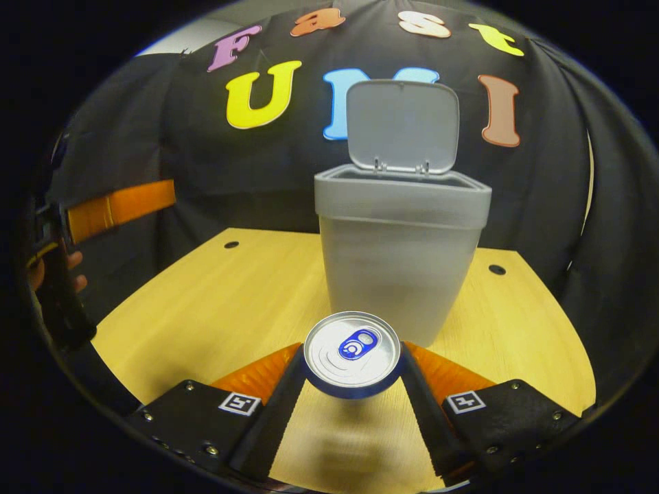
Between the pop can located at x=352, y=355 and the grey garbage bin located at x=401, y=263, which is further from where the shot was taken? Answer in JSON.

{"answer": "grey garbage bin"}

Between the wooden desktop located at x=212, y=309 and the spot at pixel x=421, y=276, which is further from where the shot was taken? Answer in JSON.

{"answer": "wooden desktop located at x=212, y=309"}

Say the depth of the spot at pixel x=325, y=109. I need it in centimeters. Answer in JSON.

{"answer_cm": 53.7}

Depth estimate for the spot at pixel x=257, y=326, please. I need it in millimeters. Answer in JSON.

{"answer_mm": 369}

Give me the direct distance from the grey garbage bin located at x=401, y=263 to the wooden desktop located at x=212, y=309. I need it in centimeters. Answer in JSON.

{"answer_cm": 40.0}

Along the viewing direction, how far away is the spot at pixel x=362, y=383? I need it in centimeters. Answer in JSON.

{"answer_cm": 10.5}

